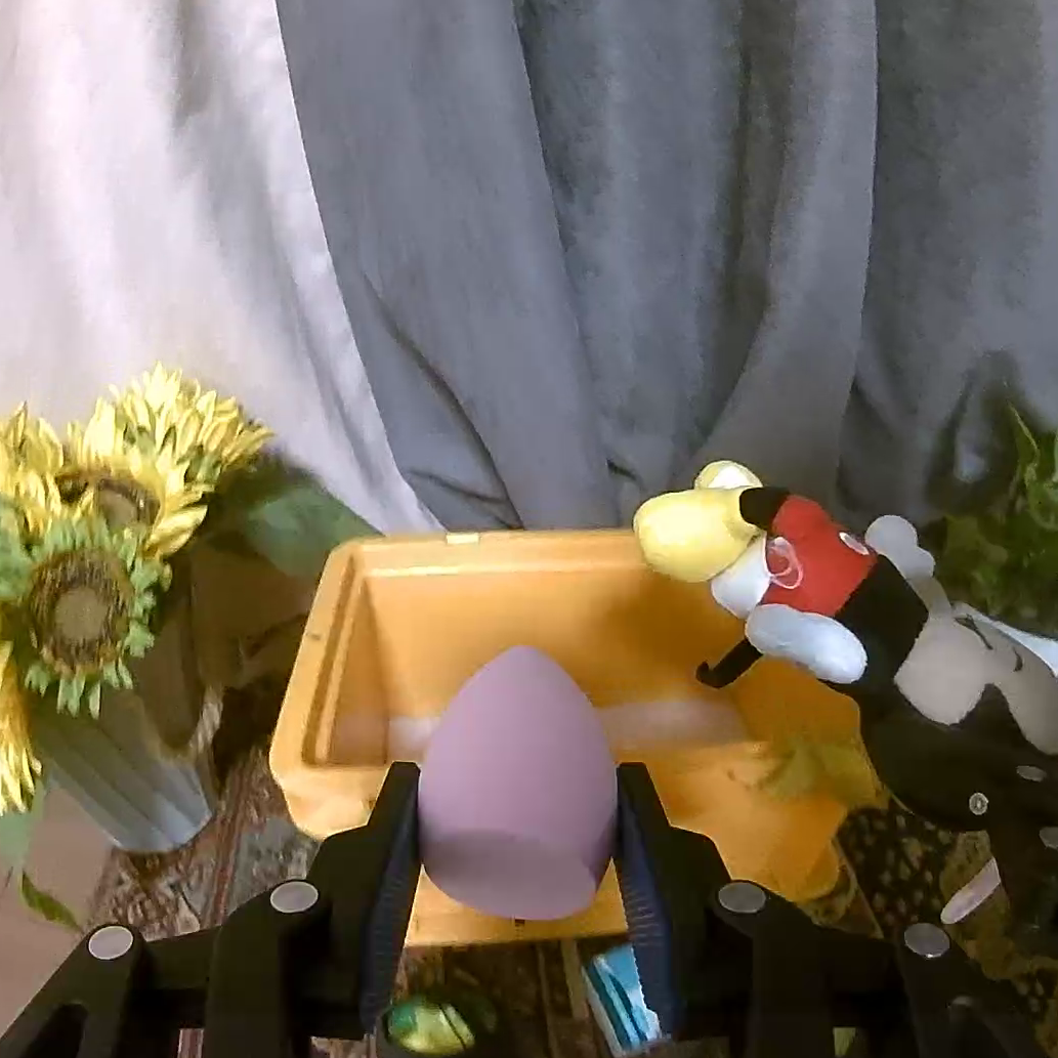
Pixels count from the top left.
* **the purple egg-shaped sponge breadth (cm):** 3.5
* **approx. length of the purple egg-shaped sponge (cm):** 5.3
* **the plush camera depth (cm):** 14.3
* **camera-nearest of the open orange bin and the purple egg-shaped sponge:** purple egg-shaped sponge
